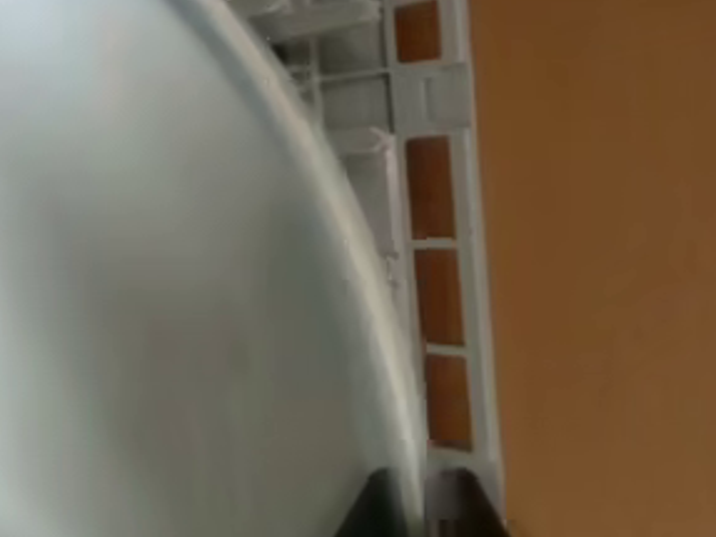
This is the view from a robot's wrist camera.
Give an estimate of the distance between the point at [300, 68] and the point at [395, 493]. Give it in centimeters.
33.3cm

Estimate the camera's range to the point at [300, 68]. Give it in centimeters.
39.4cm

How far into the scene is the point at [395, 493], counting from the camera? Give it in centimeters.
8.5cm

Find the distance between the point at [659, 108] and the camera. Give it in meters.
0.448m

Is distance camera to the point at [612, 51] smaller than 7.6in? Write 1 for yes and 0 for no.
0

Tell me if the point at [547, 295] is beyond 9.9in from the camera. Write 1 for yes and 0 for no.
1

